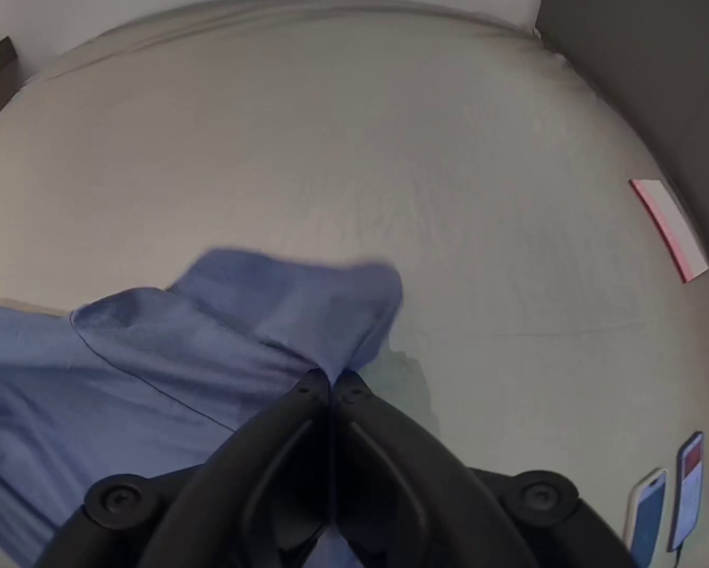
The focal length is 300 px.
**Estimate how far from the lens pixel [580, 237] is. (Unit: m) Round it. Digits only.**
0.31

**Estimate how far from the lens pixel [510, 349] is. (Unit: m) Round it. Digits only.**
0.25

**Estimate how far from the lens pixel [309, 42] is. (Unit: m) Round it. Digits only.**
0.47

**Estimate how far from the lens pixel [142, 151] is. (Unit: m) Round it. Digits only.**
0.32

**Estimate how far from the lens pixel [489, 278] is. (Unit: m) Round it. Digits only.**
0.27

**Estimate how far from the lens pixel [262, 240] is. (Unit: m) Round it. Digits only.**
0.27

